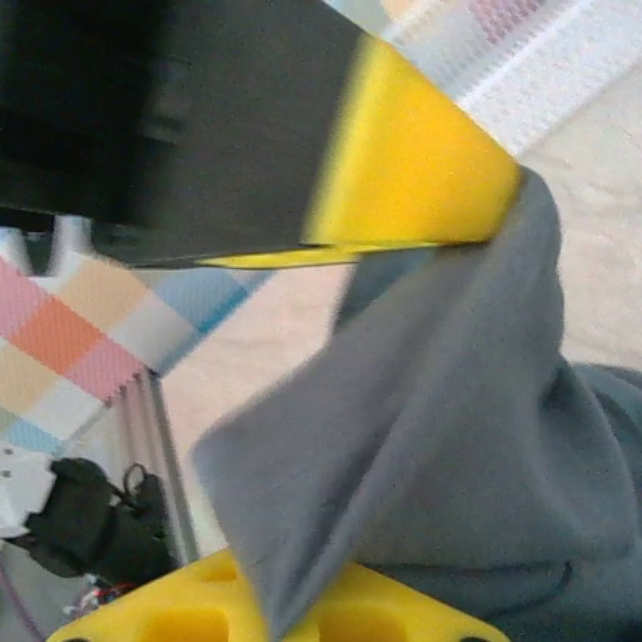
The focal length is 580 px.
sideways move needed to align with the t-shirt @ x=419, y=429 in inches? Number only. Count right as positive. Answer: +0.8
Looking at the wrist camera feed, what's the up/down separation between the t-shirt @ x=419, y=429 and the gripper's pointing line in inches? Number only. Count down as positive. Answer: -1.1
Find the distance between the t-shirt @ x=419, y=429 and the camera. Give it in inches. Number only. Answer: 3.2
